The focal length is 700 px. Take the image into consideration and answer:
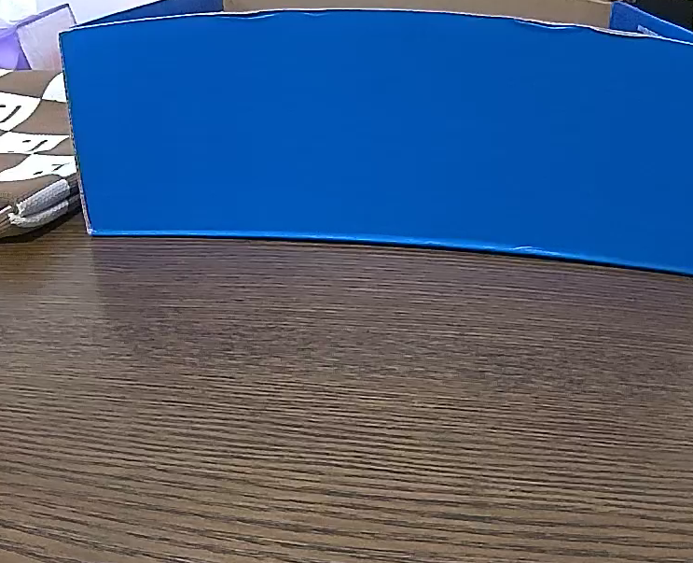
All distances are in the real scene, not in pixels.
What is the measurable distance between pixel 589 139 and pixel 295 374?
5.94 inches

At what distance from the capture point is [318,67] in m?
0.27

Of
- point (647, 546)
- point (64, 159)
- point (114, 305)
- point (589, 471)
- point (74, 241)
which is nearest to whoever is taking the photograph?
point (647, 546)

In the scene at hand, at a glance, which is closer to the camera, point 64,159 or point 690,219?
point 690,219

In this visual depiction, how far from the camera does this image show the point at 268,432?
0.20m

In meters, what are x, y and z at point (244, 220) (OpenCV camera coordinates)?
(-0.045, -0.028, 0.310)

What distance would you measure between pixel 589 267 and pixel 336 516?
177mm

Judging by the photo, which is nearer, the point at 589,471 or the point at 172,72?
the point at 589,471

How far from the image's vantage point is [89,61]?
0.923ft

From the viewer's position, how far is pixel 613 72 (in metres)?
0.25

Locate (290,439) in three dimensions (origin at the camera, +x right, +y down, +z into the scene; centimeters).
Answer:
(-1.6, 4.5, 19.6)

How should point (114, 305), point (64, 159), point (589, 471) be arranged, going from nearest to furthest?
point (589, 471), point (114, 305), point (64, 159)

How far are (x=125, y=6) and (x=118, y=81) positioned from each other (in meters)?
0.43

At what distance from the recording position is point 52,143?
39.5 cm

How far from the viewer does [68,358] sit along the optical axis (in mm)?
235

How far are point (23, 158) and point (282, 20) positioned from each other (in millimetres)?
201

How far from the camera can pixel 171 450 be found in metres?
0.19

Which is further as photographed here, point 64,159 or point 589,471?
point 64,159

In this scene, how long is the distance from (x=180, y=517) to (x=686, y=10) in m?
0.54

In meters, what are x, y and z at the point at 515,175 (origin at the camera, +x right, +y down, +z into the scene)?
(0.069, -0.045, 0.281)

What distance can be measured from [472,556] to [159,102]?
0.22m

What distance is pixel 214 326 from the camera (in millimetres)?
250

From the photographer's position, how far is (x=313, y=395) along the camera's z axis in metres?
0.21
